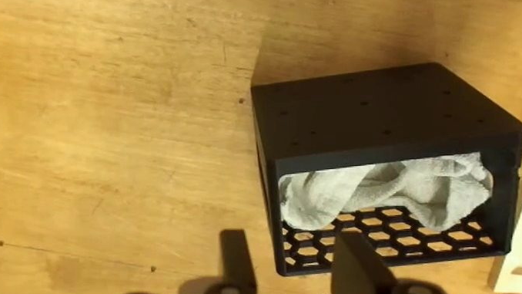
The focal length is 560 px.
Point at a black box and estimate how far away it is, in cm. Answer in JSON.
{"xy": [405, 113], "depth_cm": 32.4}
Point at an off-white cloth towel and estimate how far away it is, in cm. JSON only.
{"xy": [439, 186], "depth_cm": 33.7}
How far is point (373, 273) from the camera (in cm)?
14.0
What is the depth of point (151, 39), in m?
0.406
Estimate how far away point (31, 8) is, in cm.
39.9
